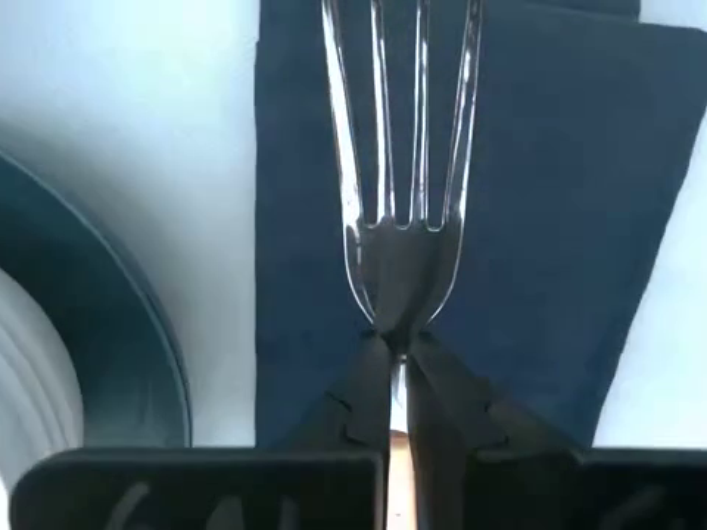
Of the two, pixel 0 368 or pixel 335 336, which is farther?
pixel 335 336

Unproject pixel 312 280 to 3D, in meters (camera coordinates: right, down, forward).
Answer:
(-0.014, 0.006, 0.171)

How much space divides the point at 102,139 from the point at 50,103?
20mm

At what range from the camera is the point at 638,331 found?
169 millimetres

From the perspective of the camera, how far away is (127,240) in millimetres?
172

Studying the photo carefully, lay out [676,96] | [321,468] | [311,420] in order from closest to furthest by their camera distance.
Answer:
[321,468], [311,420], [676,96]

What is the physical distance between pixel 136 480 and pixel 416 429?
0.059 m

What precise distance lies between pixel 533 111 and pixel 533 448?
116 millimetres

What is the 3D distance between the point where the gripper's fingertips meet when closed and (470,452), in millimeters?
50

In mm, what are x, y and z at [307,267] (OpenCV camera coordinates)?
(-16, 1, 170)

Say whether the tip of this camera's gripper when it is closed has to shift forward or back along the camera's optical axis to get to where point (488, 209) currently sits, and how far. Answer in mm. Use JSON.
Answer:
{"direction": "forward", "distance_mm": 47}

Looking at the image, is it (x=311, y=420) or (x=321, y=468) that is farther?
(x=311, y=420)

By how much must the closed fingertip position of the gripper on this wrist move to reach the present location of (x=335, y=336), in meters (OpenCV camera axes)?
(-0.016, 0.007, 0.068)

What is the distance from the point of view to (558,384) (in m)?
0.175

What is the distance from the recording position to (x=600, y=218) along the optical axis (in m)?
0.156

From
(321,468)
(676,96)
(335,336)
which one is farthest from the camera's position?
(335,336)

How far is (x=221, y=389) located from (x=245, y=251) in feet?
0.194

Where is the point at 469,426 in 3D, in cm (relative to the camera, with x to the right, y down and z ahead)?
(1.6, 2.2, 6.4)

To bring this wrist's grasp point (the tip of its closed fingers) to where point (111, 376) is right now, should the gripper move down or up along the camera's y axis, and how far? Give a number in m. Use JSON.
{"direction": "down", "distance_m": 0.022}

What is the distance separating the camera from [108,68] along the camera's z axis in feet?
0.506

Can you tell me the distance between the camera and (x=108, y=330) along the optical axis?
0.550 ft

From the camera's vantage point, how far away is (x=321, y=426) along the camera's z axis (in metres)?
0.064

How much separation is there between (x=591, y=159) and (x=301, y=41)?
97 mm

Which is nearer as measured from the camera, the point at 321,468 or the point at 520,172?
the point at 321,468

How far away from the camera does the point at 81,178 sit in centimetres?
16.6

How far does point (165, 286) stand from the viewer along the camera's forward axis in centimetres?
17.7

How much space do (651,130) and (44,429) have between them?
0.641ft
